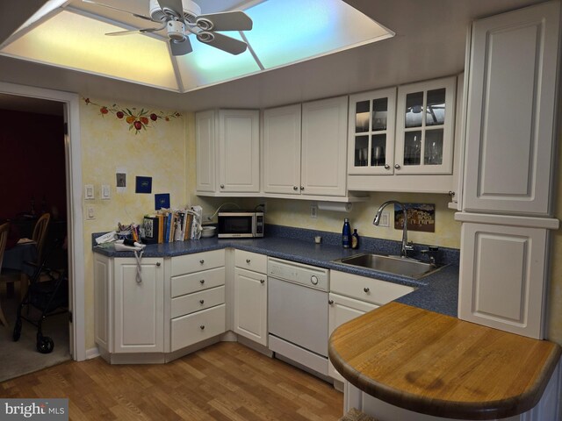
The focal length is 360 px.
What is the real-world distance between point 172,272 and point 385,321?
6.08ft

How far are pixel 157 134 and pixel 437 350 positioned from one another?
291 cm

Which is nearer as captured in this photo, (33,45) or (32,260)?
(33,45)

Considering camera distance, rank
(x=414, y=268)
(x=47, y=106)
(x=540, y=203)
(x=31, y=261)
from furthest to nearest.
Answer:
(x=47, y=106) > (x=31, y=261) > (x=414, y=268) > (x=540, y=203)

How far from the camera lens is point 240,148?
3.34 m

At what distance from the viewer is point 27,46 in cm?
204

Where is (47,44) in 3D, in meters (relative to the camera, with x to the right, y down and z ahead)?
(-1.35, -0.97, 2.11)

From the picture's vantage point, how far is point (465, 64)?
1473 millimetres

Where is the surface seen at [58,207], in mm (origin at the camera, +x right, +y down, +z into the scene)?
(-3206, -44, 5246)

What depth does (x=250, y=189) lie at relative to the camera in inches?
133

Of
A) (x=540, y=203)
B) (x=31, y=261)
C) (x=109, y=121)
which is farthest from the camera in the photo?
(x=31, y=261)

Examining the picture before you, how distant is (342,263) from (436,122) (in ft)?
3.57

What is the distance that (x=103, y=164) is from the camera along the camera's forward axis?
298 centimetres

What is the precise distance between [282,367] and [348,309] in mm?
839

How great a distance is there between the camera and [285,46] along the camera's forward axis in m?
2.09

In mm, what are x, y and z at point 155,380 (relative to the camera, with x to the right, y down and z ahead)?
(-906, 1230, 2637)

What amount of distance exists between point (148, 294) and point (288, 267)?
109 centimetres

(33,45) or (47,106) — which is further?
(47,106)

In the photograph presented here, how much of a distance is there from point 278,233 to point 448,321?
222 cm

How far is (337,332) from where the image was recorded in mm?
1359

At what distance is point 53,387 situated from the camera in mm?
2512

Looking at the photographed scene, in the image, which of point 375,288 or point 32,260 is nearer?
point 375,288

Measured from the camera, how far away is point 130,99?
3.00 meters
